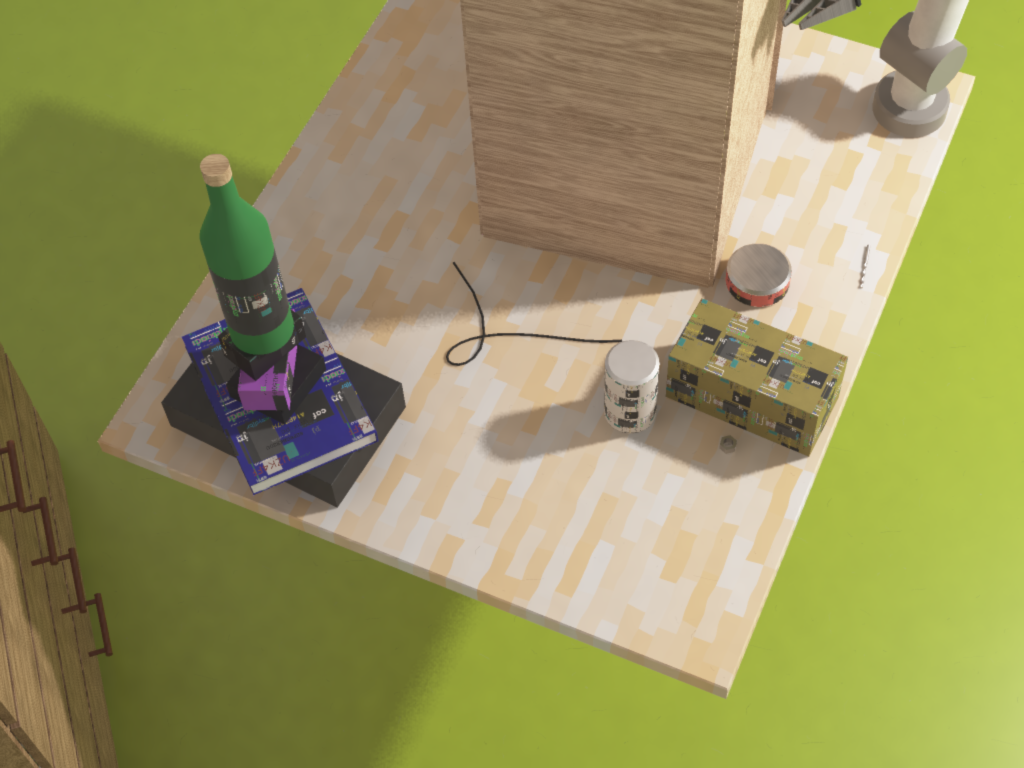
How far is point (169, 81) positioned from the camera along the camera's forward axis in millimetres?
3346

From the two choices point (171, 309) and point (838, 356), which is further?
point (171, 309)

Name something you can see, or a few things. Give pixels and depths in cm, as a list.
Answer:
- can (631, 386): 204.8 cm

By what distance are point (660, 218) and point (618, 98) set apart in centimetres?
21.8

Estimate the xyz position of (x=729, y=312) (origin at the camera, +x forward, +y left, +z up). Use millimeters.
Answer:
(2122, -272, 89)

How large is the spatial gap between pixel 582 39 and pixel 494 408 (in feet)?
1.63

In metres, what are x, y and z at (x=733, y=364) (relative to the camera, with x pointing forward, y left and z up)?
(2.081, -0.272, 0.024)

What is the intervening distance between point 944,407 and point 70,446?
1.50 m

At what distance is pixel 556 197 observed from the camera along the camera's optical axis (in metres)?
2.20

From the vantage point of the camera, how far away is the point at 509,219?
89.33 inches

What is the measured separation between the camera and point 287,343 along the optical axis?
2025mm

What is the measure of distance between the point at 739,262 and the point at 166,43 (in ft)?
5.30

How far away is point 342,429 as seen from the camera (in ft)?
6.79

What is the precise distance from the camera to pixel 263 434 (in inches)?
81.50

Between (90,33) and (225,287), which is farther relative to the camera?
(90,33)

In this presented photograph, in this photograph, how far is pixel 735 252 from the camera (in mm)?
2250

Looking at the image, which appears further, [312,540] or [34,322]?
[34,322]

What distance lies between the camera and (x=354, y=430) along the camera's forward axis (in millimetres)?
2068
